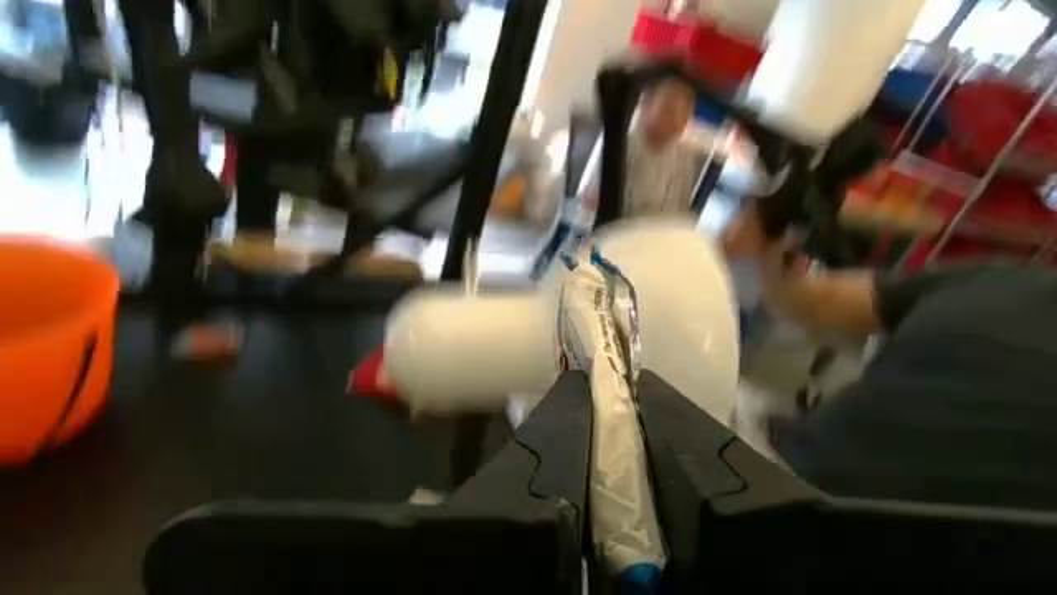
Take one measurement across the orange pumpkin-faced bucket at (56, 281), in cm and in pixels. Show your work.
Real span ≈ 17.4 cm
Edges: (59, 243), (59, 443)
Span in pixels = 443 - 243 = 200 px
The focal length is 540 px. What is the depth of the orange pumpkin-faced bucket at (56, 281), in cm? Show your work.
Distance = focal length × real span / span in pixels = 540 × 17.4 / 200 = 47.0 cm
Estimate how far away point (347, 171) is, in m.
0.417
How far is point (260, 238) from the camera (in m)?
0.807
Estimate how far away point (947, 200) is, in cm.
293.3
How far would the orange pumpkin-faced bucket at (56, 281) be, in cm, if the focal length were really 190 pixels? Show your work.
Distance = focal length × real span / span in pixels = 190 × 17.4 / 200 = 16.5 cm
